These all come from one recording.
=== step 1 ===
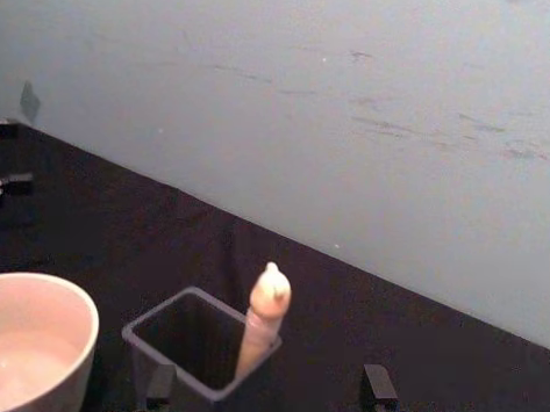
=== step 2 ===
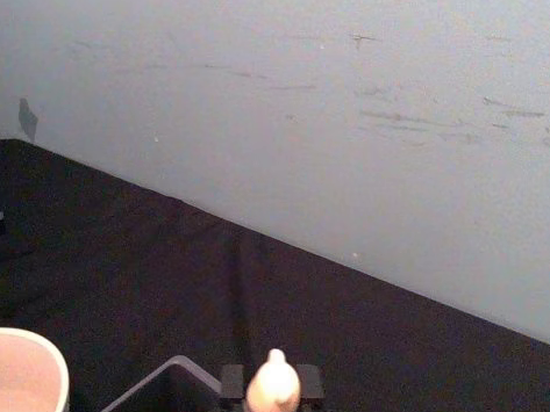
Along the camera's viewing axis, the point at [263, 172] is fifty centimetres out.
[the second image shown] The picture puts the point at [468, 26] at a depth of thirty-three centimetres.
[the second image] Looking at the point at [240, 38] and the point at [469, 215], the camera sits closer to the point at [469, 215].
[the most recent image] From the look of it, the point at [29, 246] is fifty centimetres from the camera.
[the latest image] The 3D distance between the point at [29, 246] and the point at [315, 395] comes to forty-seven centimetres.
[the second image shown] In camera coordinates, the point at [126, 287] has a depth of forty-four centimetres.
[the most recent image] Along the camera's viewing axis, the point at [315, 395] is fourteen centimetres out.
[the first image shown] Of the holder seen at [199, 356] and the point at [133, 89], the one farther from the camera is the point at [133, 89].
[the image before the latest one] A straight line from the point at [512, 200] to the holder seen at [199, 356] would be thirty-one centimetres long.
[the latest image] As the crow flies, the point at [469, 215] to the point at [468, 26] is fifteen centimetres.
